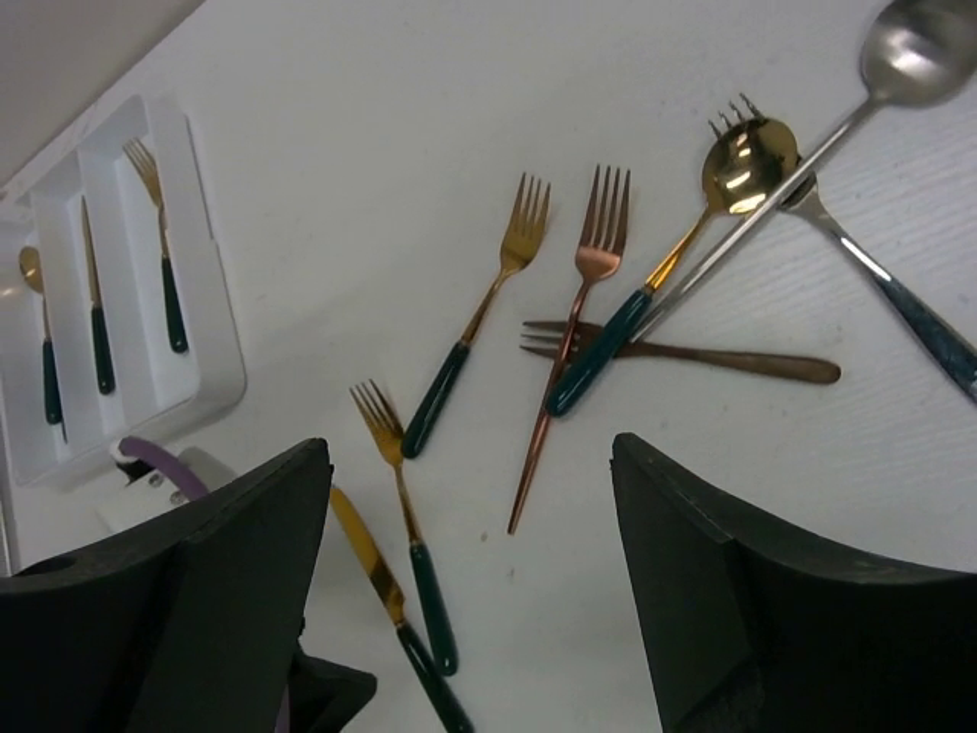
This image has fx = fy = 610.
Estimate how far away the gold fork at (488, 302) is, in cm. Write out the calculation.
Real size ≈ 17.7 cm
Opposite edges: (422, 449), (541, 188)
Size in pixels = √((541 - 422)² + (449 - 188)²) = 287 px
Distance from the camera = focal length · real size / size in pixels = 610 · 17.7 / 287 = 37.6 cm
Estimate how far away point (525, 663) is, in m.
0.352
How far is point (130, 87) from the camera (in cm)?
55.0
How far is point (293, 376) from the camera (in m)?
0.443
